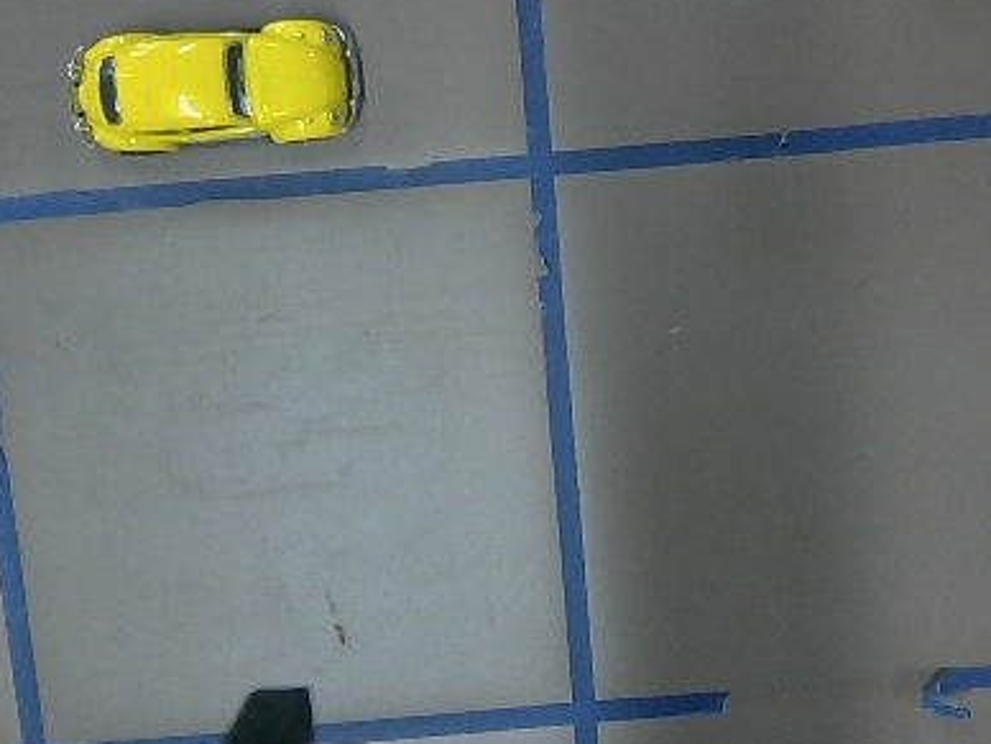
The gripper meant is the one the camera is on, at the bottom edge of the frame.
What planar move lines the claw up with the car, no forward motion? Left by 12.6 centimeters and up by 10.4 centimeters
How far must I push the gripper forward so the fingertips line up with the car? 31.2 centimeters
